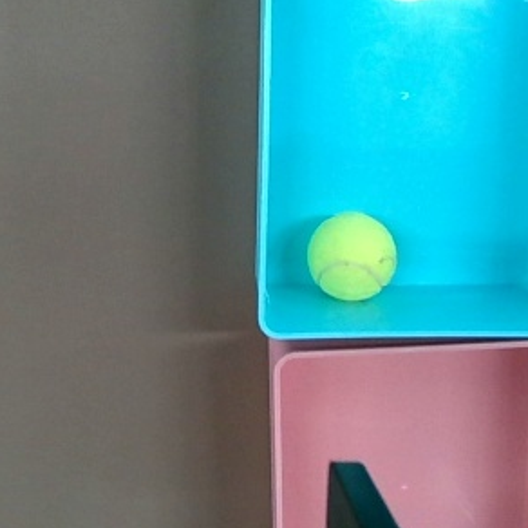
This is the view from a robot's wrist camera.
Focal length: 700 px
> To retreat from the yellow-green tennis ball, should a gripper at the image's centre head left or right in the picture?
Left.
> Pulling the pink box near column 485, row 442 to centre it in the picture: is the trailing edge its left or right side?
Right.
